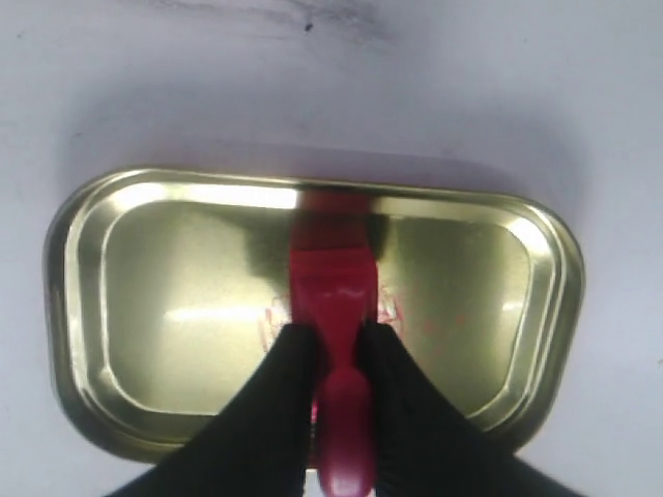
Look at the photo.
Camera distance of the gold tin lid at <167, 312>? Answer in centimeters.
I'd say 13.8 cm.
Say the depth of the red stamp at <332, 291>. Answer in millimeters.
115 mm, roughly.
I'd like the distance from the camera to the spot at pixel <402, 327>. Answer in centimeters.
Somewhere near 14.4 cm.
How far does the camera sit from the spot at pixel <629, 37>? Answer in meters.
That's 0.123 m.
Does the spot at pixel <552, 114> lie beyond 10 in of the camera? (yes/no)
No.
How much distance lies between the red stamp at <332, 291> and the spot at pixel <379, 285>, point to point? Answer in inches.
approx 1.1 in
